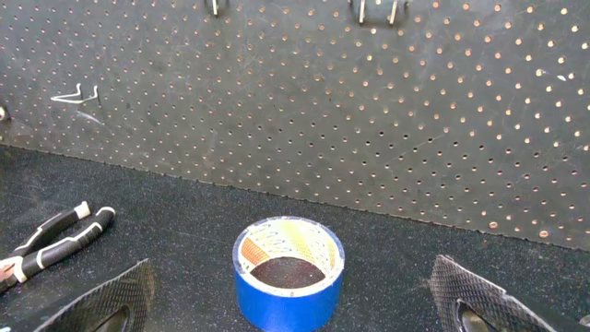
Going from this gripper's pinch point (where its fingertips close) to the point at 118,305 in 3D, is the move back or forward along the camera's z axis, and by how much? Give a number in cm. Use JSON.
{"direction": "back", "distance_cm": 2.2}

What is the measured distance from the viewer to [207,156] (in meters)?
0.41

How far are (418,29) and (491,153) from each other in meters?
0.15

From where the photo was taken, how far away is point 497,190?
0.33 m

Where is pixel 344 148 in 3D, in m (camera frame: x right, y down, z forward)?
(0.060, -0.025, 0.353)

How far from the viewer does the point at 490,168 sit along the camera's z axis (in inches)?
12.63

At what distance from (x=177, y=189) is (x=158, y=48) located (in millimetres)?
178

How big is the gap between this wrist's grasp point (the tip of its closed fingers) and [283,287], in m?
0.20

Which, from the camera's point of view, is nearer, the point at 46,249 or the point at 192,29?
the point at 46,249

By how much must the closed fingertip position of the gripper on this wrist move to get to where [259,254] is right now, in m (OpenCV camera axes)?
(-0.032, 0.049, 0.183)

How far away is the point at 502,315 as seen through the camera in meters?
0.07

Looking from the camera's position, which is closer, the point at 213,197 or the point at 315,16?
the point at 315,16

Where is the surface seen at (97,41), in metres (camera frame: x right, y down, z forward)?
(-0.245, -0.160, 0.373)

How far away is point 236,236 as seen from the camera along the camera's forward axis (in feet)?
1.10

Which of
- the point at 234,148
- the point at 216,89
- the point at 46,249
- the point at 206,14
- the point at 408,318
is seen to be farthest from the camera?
the point at 234,148

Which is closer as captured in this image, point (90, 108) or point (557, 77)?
point (557, 77)

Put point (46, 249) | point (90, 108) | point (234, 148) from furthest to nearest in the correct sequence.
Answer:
point (90, 108) → point (234, 148) → point (46, 249)

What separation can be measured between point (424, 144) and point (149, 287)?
1.005 feet

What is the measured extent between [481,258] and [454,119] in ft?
0.49

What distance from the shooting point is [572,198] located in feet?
1.03

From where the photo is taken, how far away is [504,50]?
0.27 m

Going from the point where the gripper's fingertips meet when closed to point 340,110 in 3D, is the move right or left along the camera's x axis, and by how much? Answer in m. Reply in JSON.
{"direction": "right", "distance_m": 0.052}

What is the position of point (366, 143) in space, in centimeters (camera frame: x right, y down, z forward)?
(8.3, -2.9, 34.4)

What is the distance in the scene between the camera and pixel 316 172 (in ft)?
1.23

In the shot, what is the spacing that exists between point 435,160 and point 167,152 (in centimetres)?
34.4

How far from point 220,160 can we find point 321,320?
241 millimetres

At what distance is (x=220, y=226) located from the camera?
0.35 metres
